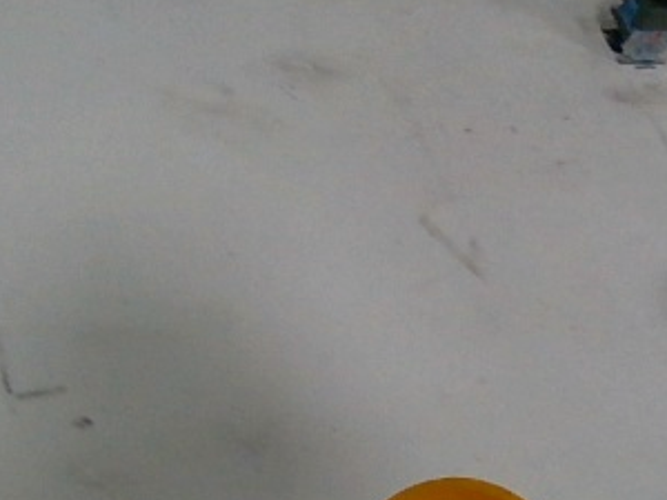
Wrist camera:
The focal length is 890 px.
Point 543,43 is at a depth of 50.0 centimeters.
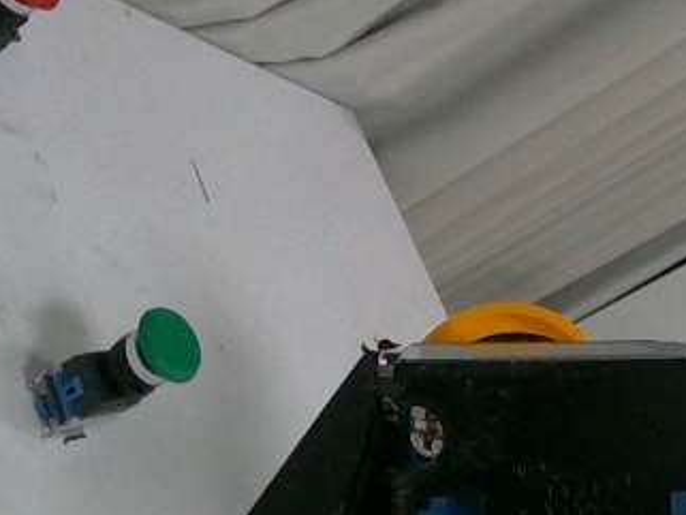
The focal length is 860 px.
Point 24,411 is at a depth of 43.1 centimeters.
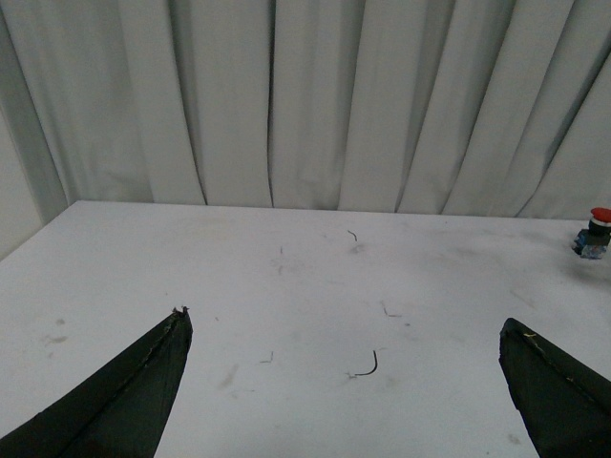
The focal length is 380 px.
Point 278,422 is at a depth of 34.7 centimeters.
